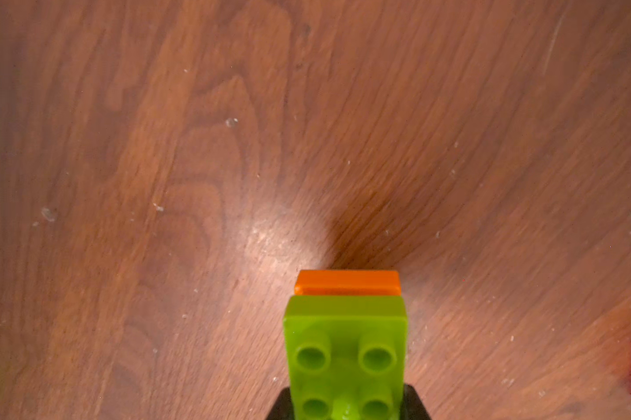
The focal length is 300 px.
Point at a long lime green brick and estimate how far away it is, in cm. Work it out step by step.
Pixel: (346, 334)
Opposite edges: (292, 397), (401, 398)
Span in pixels = sqrt((401 - 292)**2 + (398 - 397)**2) = 109 px
Real span ~ 3.0 cm
Distance from the camera = focal length * real span / span in pixels = 300 * 3.0 / 109 = 8.3 cm
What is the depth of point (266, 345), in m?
0.133
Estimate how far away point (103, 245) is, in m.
0.118
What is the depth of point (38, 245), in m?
0.119
